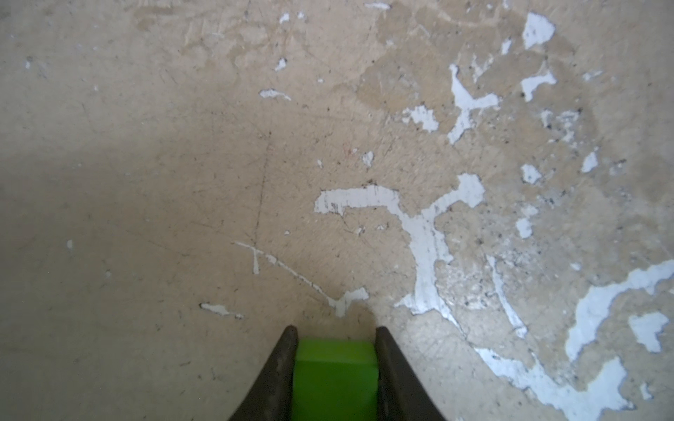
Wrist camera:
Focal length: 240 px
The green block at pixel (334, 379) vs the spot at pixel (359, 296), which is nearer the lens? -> the green block at pixel (334, 379)
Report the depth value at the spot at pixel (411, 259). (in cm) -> around 10.0 centimetres
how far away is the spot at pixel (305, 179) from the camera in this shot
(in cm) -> around 10.2 centimetres
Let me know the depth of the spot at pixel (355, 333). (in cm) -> around 9.9 centimetres
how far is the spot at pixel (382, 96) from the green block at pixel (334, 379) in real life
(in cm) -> around 10.1 centimetres
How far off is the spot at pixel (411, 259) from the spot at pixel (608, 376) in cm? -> around 9.4 centimetres
